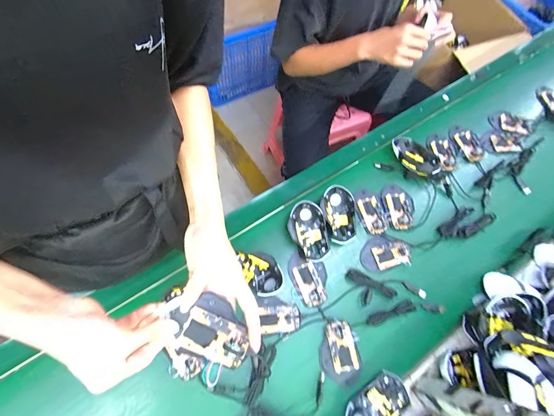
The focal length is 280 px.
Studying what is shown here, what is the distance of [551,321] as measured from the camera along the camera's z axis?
1.597 ft

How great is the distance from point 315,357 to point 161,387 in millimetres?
277

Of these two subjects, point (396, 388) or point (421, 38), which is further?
point (421, 38)

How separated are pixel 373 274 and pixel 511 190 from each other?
43.0cm

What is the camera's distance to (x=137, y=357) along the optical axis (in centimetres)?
31.9

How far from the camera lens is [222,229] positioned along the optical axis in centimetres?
36.3

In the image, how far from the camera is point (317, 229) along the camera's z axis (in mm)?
595

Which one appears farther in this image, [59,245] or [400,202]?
[400,202]

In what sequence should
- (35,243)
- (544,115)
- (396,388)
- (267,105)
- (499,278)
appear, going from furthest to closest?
(267,105) > (544,115) > (499,278) > (396,388) > (35,243)

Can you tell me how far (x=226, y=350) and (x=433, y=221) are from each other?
0.534 meters

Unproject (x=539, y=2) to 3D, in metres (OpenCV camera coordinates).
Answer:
(1.136, -0.890, 1.210)

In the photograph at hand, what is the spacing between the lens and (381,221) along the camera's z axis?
0.608 meters

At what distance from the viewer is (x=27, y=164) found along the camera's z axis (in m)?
0.213

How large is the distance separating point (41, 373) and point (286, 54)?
2.853 feet

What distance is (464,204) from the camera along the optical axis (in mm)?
650

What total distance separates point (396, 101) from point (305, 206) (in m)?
0.478

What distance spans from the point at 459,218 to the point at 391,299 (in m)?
0.258

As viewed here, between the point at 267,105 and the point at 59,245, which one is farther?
the point at 267,105

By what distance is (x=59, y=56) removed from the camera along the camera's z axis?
0.622 feet

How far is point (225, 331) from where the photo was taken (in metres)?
0.338

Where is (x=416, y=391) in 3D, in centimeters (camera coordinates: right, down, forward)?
(24.7, 32.5, 49.4)

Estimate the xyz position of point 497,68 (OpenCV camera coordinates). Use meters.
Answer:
(0.601, -0.381, 0.764)

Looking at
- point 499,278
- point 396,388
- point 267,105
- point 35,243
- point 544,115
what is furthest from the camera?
point 267,105
